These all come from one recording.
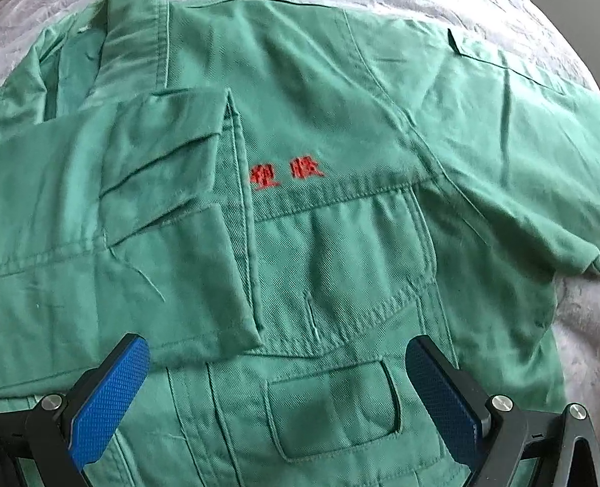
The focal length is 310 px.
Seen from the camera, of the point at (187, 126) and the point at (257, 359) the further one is the point at (187, 126).
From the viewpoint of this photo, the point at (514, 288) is 6.0 in away.
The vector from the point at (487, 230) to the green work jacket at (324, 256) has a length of 4.0 in.
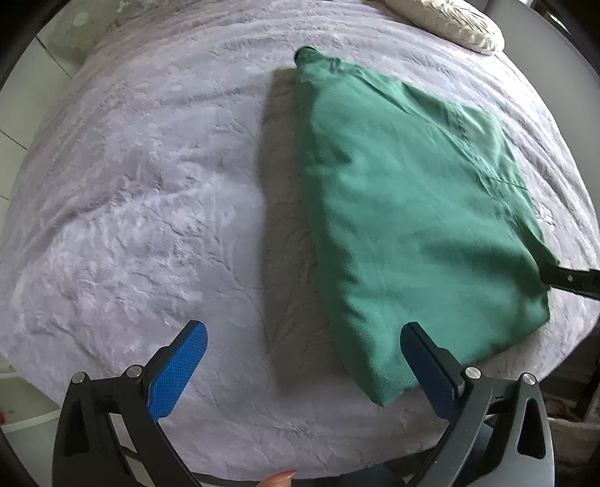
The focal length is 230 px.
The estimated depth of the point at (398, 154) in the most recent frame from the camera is 6.9 in.
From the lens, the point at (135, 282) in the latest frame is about 7.8 in away.
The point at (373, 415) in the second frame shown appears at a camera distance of 6.7 in.
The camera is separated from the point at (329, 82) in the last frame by 7.6 in.
